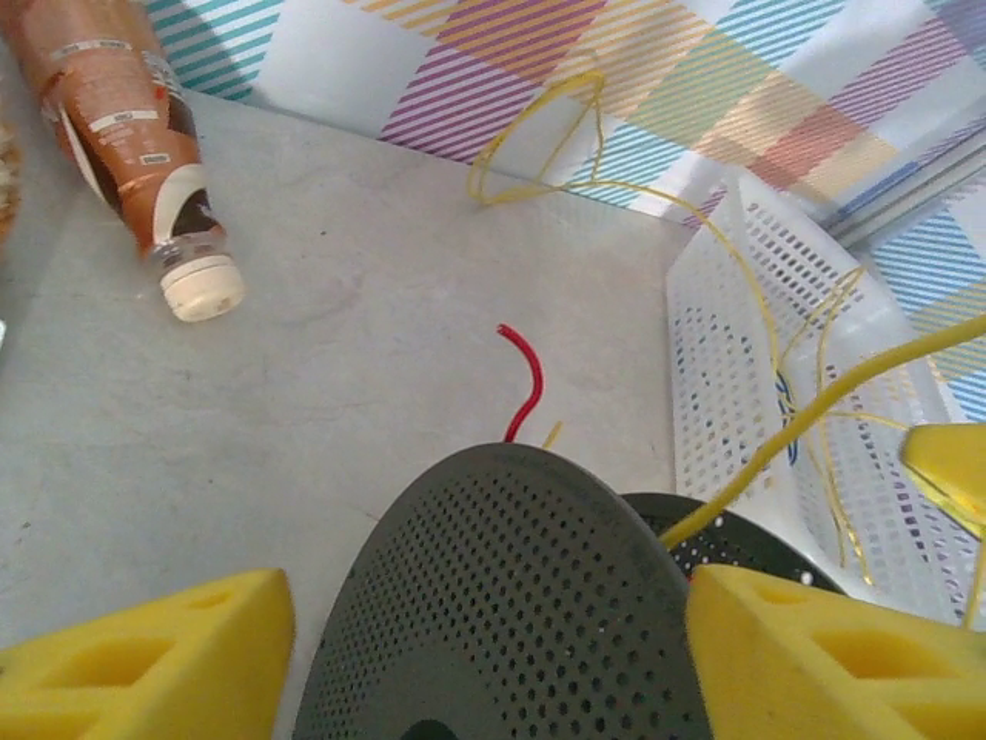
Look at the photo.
**With sorted(objs, key=lambda o: -o.x), would the bottle at 90,54 appear after or before a detection at the image's centre column? Answer in JSON.**
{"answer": "after"}

**Starting at the bottle at 90,54 and applying the offset to the dark grey perforated spool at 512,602 twice, on which side of the dark grey perforated spool do you land, left or right? Answer in JSON.**
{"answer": "right"}

**If the image is read out row by row starting from the top, is the dark grey perforated spool reached before the bottle at 90,54? Answer in JSON.**
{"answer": "no"}

